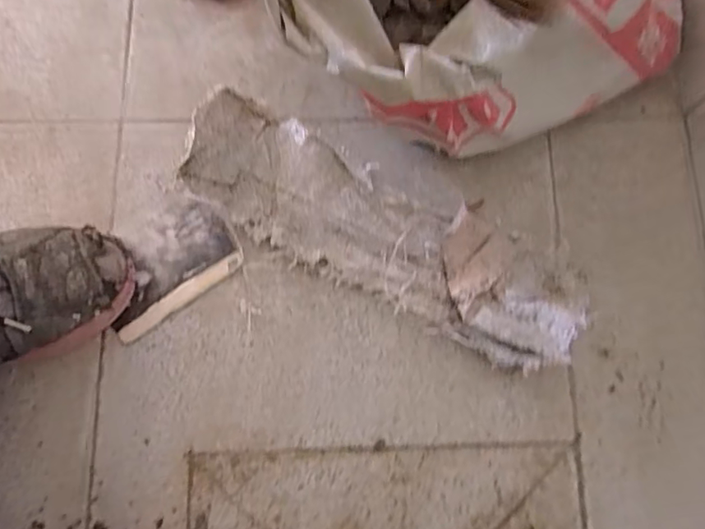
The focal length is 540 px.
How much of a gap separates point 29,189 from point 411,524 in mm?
449

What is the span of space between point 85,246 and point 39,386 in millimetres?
127

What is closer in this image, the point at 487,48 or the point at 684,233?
the point at 487,48

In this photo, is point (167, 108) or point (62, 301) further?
point (167, 108)

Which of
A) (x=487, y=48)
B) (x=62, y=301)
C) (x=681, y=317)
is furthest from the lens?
(x=681, y=317)

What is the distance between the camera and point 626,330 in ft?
1.532

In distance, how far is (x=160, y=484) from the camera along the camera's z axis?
1.442 feet

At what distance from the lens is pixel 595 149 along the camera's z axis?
496 millimetres

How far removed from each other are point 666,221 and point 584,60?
0.169m

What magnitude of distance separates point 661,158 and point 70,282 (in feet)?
1.746

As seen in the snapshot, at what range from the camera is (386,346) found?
0.459m

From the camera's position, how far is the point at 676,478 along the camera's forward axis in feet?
1.471

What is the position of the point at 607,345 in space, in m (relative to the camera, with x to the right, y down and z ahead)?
(0.221, 0.070, 0.464)

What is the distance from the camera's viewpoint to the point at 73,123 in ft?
1.668

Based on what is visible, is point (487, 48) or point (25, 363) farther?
point (25, 363)

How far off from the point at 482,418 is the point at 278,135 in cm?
31.2

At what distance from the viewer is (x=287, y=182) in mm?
480

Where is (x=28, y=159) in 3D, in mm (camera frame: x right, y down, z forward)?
(-303, -98, 500)

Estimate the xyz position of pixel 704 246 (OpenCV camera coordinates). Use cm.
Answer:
(31.9, -1.6, 48.5)

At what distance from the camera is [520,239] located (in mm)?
458

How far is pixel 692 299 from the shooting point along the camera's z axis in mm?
475

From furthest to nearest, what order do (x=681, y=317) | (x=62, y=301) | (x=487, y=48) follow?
1. (x=681, y=317)
2. (x=62, y=301)
3. (x=487, y=48)

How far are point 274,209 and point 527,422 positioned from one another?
28.4cm
